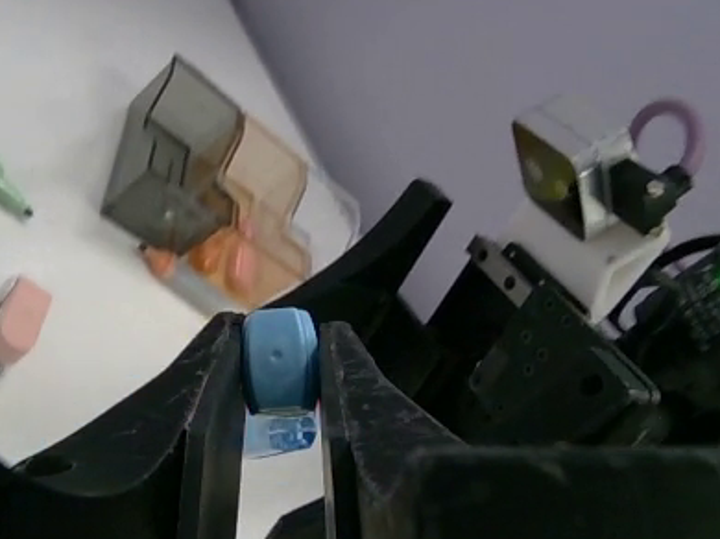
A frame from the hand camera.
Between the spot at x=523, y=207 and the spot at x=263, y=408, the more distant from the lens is the spot at x=523, y=207.
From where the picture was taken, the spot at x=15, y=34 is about 546 mm away.
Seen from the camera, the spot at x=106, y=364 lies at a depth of 460 mm.
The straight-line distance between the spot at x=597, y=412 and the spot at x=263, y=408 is 143 mm.
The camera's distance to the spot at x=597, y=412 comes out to 231 mm.
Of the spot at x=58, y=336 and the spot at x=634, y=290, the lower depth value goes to the spot at x=634, y=290.
